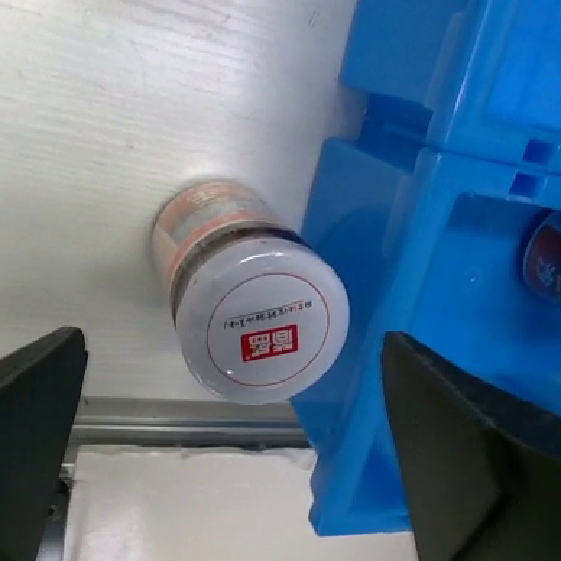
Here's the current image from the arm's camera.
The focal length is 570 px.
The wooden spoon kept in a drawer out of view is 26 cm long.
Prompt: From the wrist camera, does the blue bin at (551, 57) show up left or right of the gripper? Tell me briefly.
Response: I'd say right.

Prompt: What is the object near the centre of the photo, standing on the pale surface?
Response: A jar with a white lid

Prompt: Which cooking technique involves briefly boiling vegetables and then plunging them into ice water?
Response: Blanching

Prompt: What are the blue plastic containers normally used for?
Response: Storing and organising items

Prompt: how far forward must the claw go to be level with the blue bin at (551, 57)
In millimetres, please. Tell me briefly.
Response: 189 mm ahead.

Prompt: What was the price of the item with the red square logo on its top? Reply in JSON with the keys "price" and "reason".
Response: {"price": null, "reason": "The price can't be told from the photo."}

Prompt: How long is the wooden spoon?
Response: The wooden spoon is 26 cm long.

